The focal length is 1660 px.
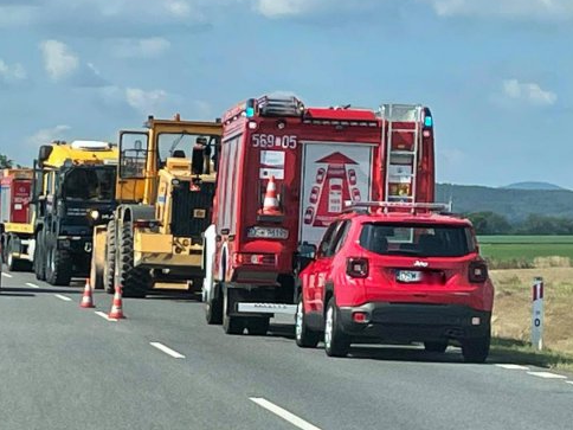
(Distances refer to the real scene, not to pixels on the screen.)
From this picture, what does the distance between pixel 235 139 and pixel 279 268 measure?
7.40ft

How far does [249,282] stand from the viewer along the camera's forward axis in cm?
2288

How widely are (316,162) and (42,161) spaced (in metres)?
20.6

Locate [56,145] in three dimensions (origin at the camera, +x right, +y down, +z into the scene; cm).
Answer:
(-591, -179, 4244)

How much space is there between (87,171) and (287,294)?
1682cm

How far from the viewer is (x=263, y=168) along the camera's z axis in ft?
75.3

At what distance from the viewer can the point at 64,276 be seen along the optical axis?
39.6 m

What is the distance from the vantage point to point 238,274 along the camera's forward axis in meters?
22.8

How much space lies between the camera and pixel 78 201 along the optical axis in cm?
3923

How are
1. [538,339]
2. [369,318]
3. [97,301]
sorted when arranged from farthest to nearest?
[97,301] → [538,339] → [369,318]

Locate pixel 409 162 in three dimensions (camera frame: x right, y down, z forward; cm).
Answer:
(170, -72, 2300)

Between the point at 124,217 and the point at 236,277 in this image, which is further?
the point at 124,217

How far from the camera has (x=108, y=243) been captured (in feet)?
116

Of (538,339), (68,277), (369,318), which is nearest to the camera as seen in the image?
(369,318)

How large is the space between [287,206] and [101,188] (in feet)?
55.7

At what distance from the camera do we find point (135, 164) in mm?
35029

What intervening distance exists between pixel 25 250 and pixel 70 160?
8582mm

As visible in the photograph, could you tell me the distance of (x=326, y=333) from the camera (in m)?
20.0

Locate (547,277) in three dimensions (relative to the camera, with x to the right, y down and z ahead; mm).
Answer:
(9605, 2308, 61225)

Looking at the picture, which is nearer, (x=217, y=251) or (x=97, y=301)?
(x=217, y=251)

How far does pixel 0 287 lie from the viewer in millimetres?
36164

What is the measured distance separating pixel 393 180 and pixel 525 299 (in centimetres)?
2306

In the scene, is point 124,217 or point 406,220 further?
point 124,217
